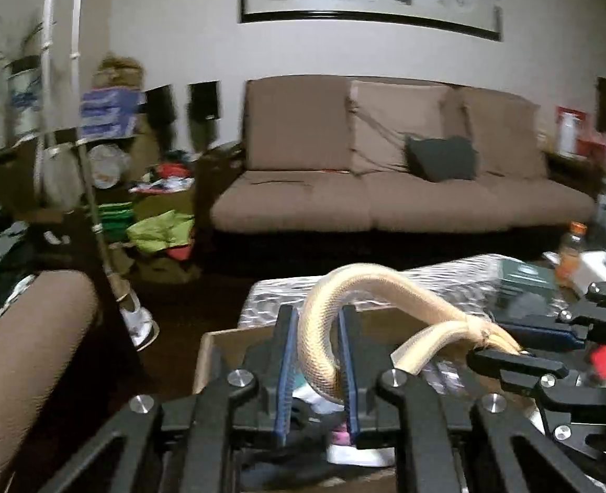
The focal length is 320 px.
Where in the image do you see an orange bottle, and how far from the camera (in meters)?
(570,250), 0.567 meters

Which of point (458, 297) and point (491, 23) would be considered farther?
point (491, 23)

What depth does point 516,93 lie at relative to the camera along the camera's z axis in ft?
5.447

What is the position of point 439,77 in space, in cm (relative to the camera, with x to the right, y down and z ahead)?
(82.7, -102.7, 165.7)

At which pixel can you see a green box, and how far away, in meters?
[525, 276], 0.470 meters

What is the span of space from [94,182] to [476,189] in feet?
6.243

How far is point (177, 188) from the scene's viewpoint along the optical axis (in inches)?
51.96

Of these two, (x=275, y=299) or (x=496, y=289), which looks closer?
(x=496, y=289)

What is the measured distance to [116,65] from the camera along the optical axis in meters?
1.403

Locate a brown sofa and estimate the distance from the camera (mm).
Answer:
(400,198), 1207 mm

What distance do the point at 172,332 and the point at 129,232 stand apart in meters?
0.477

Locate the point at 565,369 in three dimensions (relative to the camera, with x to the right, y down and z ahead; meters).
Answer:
(0.116, 0.057, 0.102)

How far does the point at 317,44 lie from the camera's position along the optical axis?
1.602 m

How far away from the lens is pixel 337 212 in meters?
1.170

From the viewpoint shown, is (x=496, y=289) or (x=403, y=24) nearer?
(x=496, y=289)

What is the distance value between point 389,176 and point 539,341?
1.400 m

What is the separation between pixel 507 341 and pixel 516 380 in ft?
0.082

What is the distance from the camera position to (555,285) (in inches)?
17.19

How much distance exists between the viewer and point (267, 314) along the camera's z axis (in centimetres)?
58.4

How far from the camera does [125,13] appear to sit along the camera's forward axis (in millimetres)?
1452
